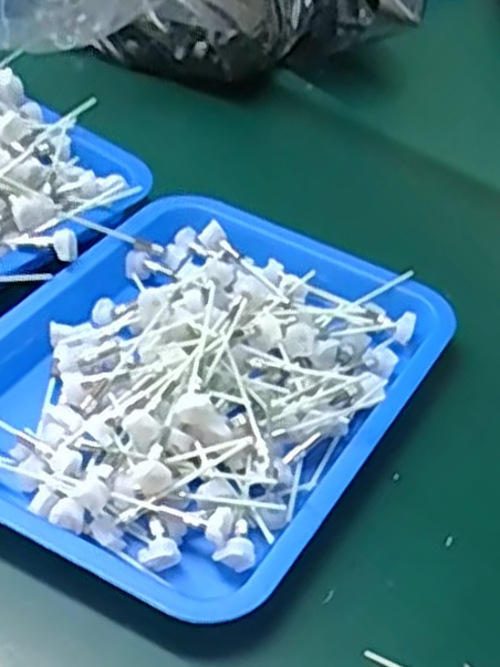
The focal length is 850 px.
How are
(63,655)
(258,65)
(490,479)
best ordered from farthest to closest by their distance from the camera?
(258,65) > (490,479) > (63,655)

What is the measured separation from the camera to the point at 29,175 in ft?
2.00

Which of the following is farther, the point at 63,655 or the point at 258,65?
the point at 258,65

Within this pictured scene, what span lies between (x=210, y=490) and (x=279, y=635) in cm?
8.3

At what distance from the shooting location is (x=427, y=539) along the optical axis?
1.445ft

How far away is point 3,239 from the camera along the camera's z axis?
585 mm

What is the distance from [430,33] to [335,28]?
160 mm

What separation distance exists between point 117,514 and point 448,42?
2.449ft

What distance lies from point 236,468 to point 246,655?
3.98 inches

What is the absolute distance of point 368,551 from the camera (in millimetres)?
431

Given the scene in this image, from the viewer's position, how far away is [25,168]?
0.61 meters

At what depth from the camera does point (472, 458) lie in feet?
1.59

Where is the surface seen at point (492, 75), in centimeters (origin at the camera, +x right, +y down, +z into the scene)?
(25.8, -26.2, 96.1)

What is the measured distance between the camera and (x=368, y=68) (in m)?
0.82

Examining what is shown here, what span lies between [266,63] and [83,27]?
0.510ft

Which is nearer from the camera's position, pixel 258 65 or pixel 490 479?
pixel 490 479

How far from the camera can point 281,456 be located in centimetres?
45.4

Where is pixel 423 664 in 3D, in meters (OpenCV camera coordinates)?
(0.083, 0.158, 0.383)

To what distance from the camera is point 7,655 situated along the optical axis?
0.38 m

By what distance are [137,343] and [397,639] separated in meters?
0.22

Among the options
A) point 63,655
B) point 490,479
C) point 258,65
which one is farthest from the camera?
point 258,65

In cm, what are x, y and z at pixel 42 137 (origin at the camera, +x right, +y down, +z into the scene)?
(-14.4, -13.0, 65.3)
